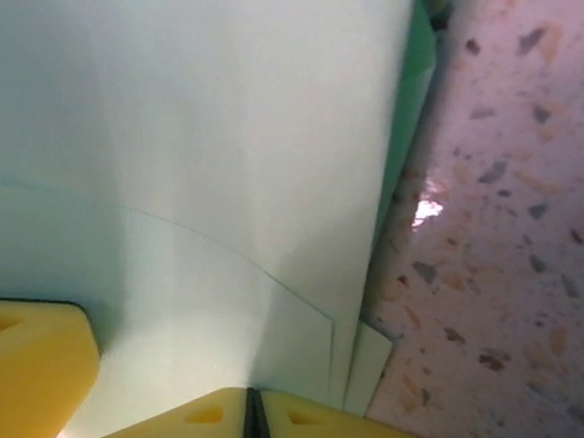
(1) What distance is the spot at column 104, row 216 from the camera at?
Solution: About 8.7 centimeters
(2) i need the depth for the spot at column 3, row 266
Solution: About 8.8 centimeters
(3) What's the as-the-crow-flies distance from the spot at column 239, row 70 to the spot at column 215, row 152?
Solution: About 1.3 centimeters
(4) Work out whether the spot at column 161, row 78 or the spot at column 119, row 364 is the more distant one.
Solution: The spot at column 119, row 364
(5) What's the straight distance from the spot at column 104, row 216 over to the spot at column 161, row 78?
Solution: About 2.7 centimeters
(6) What distance is the spot at column 239, row 70 from the camera at?
Solution: About 6.8 centimeters
(7) What distance is the spot at column 215, row 152 from the camera at?
Solution: About 7.5 centimeters
(8) What distance separates the spot at column 154, row 345 from the spot at column 119, row 364?
Solution: About 1.0 centimeters
